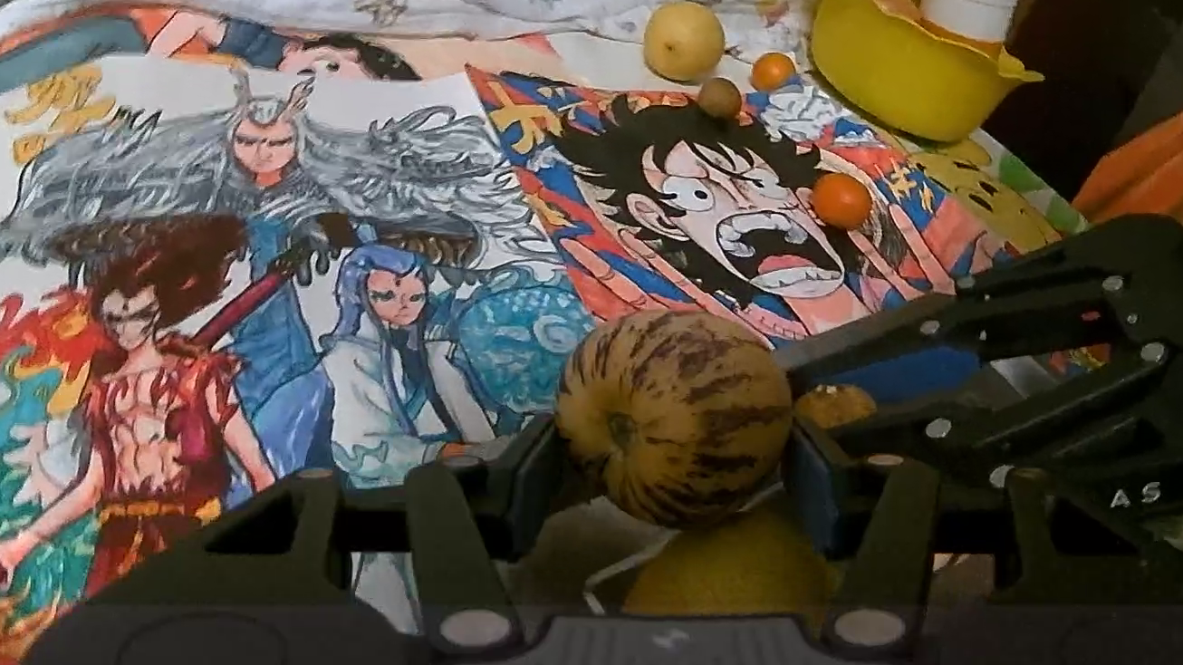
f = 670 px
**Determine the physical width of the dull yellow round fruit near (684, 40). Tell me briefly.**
roughly 5.6 cm

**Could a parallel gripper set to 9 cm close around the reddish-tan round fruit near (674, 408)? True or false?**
True.

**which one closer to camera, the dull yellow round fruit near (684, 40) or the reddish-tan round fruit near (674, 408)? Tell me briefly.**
That's the reddish-tan round fruit.

